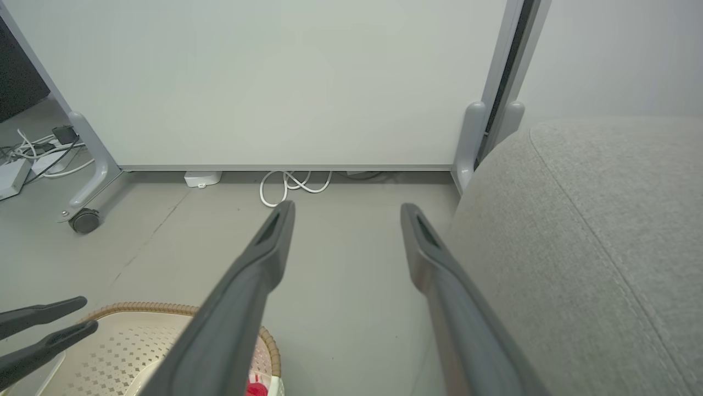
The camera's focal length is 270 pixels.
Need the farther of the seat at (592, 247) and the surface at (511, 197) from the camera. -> The surface at (511, 197).
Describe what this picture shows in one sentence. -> Gripper fingers reach over a pale floor towards a wheeled white board, with a basket at the lower left, a fabric-covered piece of furniture on the right, and some cables on the floor.
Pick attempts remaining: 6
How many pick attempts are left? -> 6 pick attempts
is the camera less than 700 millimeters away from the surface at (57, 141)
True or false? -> False.
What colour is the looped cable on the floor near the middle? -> The looped cable is white.
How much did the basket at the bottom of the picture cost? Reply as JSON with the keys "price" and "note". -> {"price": null, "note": "The photo doesn't show what the basket cost."}
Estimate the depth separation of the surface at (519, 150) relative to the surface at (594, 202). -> 91 millimeters.
